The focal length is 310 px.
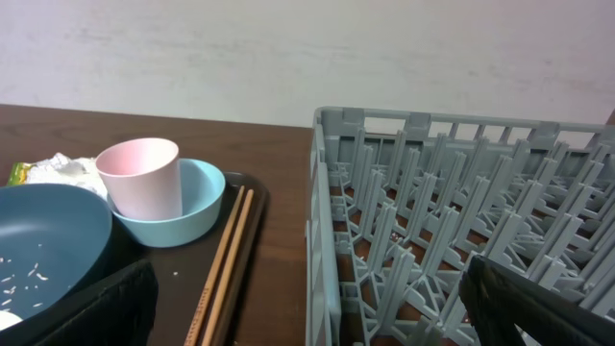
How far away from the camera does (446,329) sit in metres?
0.250

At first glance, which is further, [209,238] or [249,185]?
[249,185]

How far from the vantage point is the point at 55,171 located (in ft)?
1.192

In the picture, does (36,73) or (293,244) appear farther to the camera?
(36,73)

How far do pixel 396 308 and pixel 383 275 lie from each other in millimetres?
55

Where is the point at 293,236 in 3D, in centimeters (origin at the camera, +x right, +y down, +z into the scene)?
(-1.3, 7.4, 35.5)

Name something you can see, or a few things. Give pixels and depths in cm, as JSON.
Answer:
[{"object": "rack", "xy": [452, 231], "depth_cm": 26.7}]

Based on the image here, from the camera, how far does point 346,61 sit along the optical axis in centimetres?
55.8

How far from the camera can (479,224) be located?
1.165 feet

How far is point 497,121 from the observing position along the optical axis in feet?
1.450

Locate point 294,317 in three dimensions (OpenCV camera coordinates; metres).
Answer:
(-0.009, 0.126, 0.268)

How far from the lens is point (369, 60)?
0.555m

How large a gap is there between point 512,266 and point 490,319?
285 millimetres

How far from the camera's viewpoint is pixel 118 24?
53.9cm

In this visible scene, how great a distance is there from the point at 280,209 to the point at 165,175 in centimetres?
14.8

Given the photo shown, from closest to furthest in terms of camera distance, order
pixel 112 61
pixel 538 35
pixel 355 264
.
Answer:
pixel 355 264, pixel 538 35, pixel 112 61

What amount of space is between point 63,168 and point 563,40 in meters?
0.776

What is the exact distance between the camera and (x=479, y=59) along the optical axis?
1.794 ft
